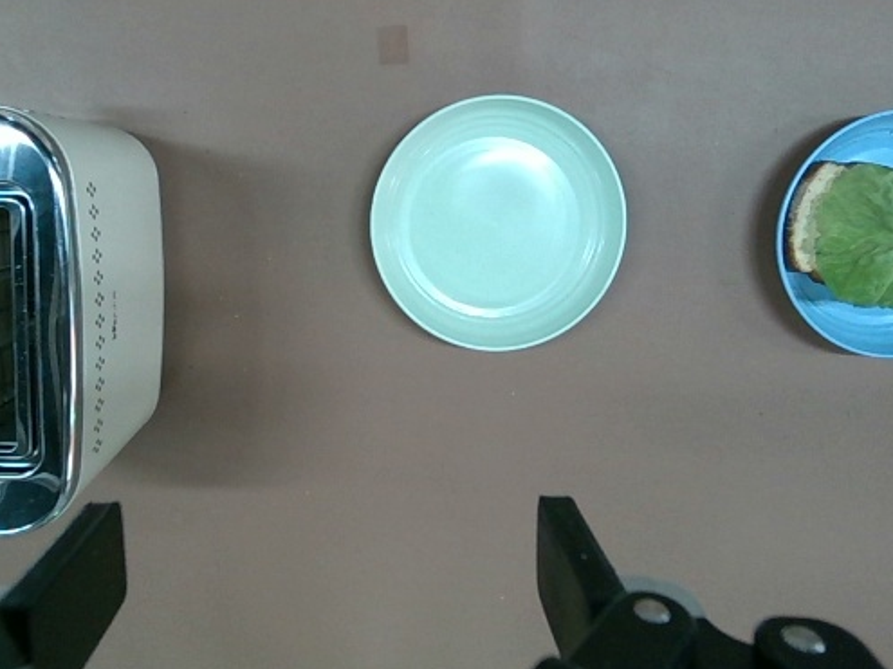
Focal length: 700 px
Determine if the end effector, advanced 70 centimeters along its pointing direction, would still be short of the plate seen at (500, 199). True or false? False
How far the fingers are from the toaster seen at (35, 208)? Approximately 29.2 centimeters
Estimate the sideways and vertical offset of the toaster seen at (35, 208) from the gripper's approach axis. 17.8 centimeters to the left and 6.7 centimeters up
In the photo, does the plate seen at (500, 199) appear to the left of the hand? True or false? False
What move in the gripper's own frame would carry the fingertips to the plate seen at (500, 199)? 10.6 centimeters to the right, 6.9 centimeters up and 40.1 centimeters forward
